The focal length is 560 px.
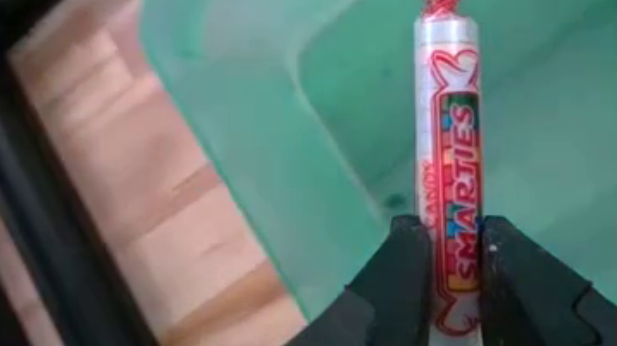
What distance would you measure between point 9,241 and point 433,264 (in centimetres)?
21.9

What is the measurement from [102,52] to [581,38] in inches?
7.29

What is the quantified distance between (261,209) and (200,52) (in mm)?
63

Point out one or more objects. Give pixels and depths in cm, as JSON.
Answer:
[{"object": "light-green bin", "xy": [223, 19], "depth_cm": 17.3}, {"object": "pinkish candy roll", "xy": [448, 124], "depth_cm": 9.9}]

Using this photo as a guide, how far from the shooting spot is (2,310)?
0.256 m

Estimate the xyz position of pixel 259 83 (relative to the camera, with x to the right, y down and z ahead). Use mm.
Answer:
(-16, -31, 195)

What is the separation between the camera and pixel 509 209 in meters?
0.174

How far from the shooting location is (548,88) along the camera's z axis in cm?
16.8

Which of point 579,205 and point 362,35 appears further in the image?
point 362,35

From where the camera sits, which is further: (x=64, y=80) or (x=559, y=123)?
(x=64, y=80)

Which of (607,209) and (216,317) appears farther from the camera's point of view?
(216,317)

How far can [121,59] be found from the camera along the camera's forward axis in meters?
0.236

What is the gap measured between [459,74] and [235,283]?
0.464ft

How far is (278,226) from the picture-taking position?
0.203 metres

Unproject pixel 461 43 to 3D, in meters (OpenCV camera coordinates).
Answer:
(0.029, -0.024, 0.101)

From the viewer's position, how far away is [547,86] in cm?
16.8

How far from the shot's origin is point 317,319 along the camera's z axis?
0.224ft

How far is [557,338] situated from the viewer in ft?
0.200
